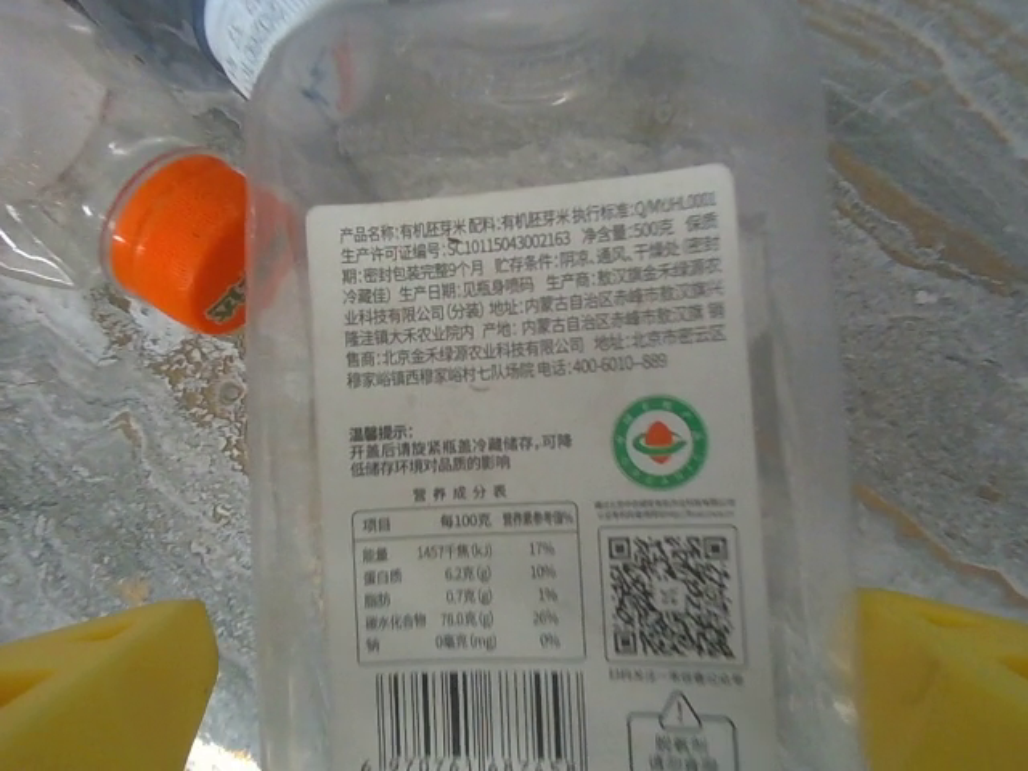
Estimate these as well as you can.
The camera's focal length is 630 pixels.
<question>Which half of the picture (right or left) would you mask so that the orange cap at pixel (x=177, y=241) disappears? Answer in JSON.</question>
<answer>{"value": "left"}</answer>
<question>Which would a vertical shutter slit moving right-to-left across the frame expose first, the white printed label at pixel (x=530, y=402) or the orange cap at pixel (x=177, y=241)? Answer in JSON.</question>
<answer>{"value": "the white printed label"}</answer>
